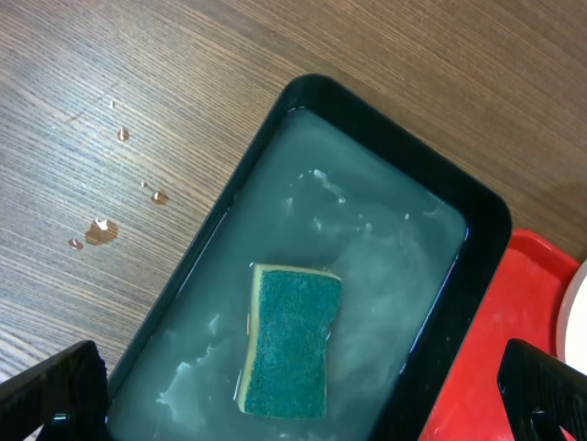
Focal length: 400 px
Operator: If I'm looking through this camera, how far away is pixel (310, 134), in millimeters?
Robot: 288 millimeters.
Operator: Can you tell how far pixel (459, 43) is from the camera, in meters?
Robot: 0.325 meters.
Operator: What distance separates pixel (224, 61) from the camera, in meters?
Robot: 0.282 meters.
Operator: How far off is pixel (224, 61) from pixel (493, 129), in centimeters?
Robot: 22.3 centimeters.
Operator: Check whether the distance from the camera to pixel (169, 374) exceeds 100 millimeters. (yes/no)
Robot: Yes.
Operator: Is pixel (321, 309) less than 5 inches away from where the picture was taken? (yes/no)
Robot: No.
